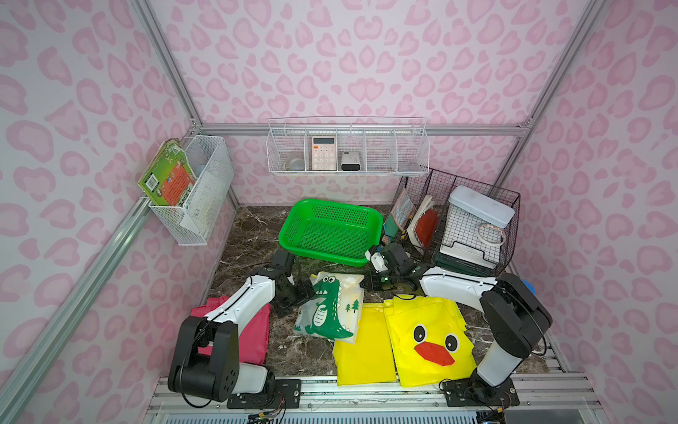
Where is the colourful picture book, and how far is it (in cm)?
(403, 210), 110.5 cm
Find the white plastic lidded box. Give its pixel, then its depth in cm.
(474, 222), 88.7 cm
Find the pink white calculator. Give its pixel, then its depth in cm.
(324, 149), 95.4 cm
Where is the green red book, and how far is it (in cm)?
(170, 178), 73.9 cm
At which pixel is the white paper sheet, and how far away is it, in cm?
(201, 211), 83.7 cm
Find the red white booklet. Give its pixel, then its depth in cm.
(421, 231), 103.3 cm
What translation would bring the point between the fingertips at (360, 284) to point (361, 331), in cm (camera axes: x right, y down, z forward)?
0.2, 13.8, -5.0
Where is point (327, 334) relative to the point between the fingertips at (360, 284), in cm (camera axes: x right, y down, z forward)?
-10.5, 13.9, -6.9
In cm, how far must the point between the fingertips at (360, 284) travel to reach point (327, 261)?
19.3
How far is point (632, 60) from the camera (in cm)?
64.3
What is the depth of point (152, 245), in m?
0.77
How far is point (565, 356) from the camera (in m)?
0.85
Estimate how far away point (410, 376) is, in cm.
77.8
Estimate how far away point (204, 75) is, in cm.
84.7
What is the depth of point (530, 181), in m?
1.00
